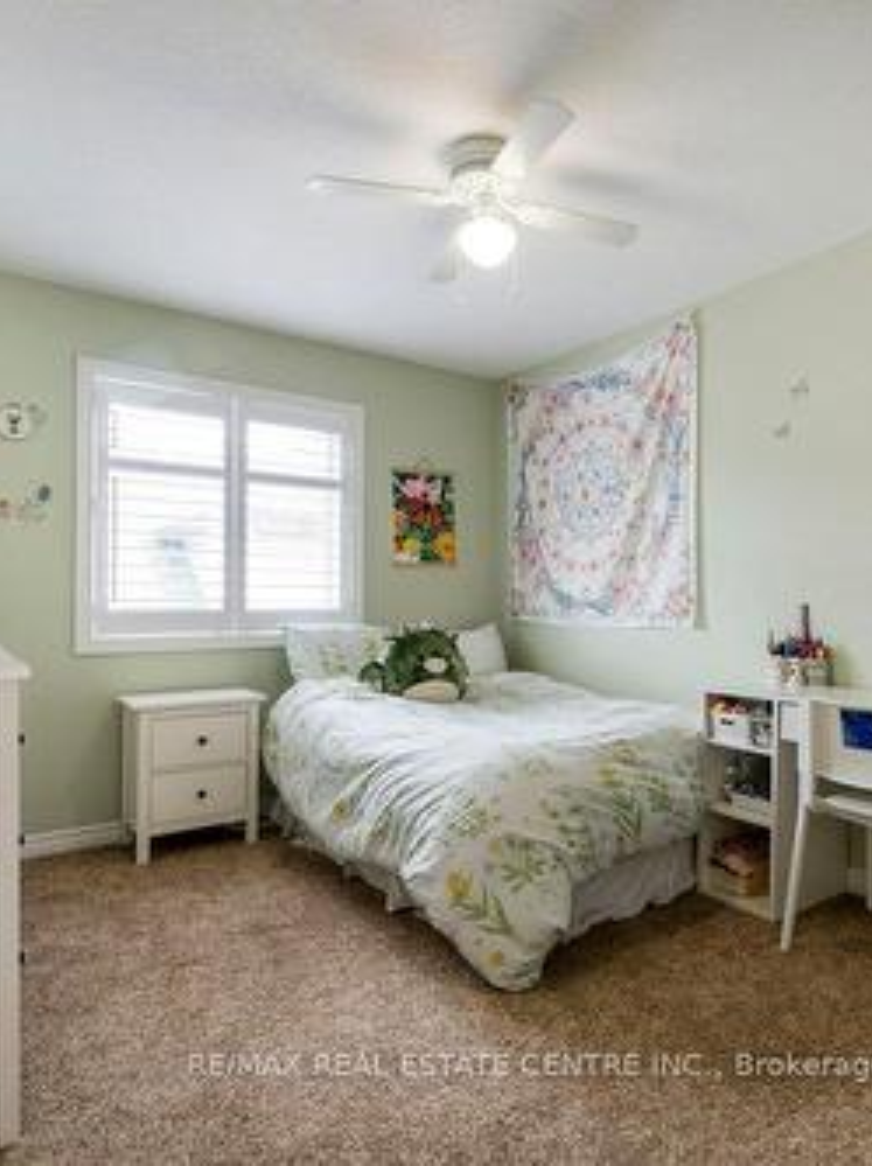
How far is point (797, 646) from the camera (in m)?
2.92
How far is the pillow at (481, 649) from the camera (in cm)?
425.0
